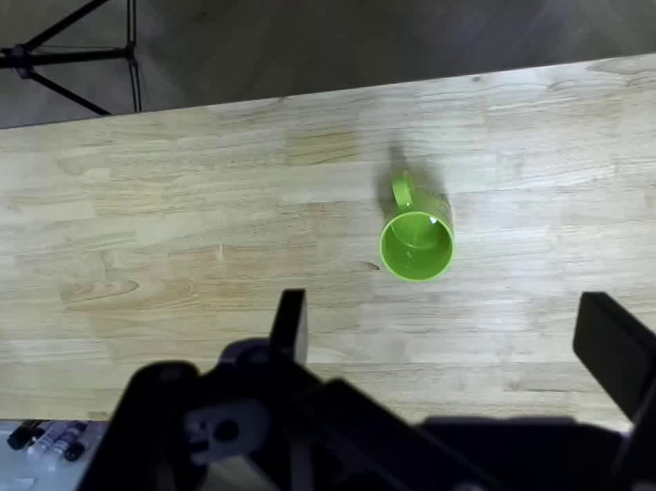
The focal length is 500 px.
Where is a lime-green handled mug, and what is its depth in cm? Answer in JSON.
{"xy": [416, 247], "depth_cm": 64.9}
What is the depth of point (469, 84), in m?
0.58
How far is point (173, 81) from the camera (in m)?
1.48
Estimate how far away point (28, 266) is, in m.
0.79
